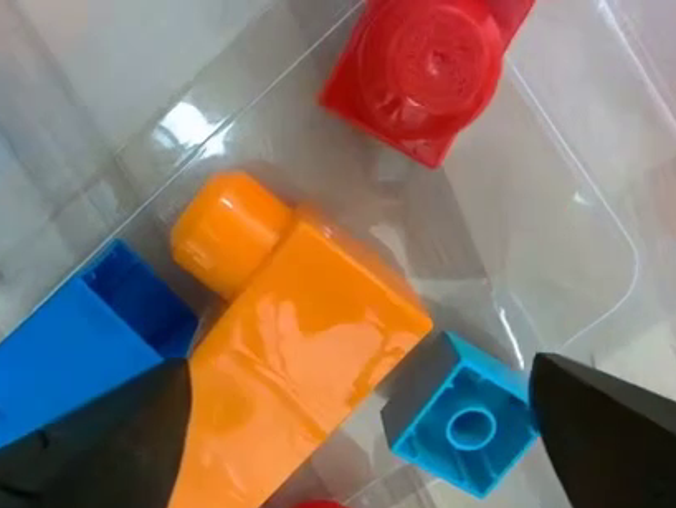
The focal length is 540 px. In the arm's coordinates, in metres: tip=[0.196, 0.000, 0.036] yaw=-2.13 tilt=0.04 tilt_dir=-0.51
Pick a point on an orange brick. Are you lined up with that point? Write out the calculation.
Orange brick: at (291, 373)
Where the gripper would land: (370, 360)
Gap right in the picture: about -0.018 m
Gap up in the picture: about -0.003 m
Picture right, in the arm's axes = (cos(yaw), sin(yaw)) = (cos(-2.13), sin(-2.13)) = (-0.531, -0.848)
Picture up, in the arm's axes = (-sin(yaw), cos(yaw)) = (0.848, -0.531)
Move = gap right * picture right + gap up * picture up = -0.018 * (-0.531, -0.848) + (-0.003) * (0.848, -0.531) = (0.007, 0.017) m
Target = tip + move = (0.196, 0.000) + (0.007, 0.017) = (0.203, 0.017) m
Length of the move = sqrt(0.007^2 + 0.017^2) = 0.018 m
Lined up (within 0.02 m)? 0.018 < 0.02, so yes
